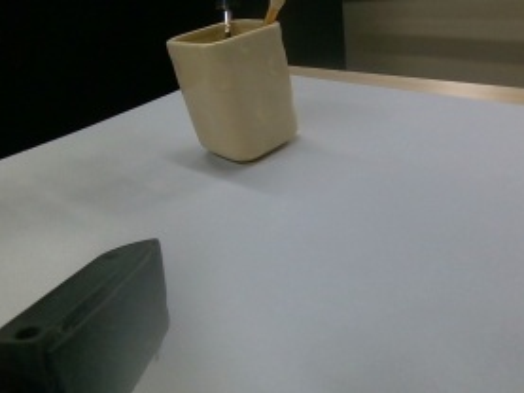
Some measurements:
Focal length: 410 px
How wide does the hand have to open to take the cream square cup?
Options: 9.5 cm | 19.8 cm
-> 9.5 cm
Estimate the physical length of the cream square cup from the picture.
Options: 2.9 cm | 8.1 cm | 13.6 cm | 4.8 cm
-> 13.6 cm
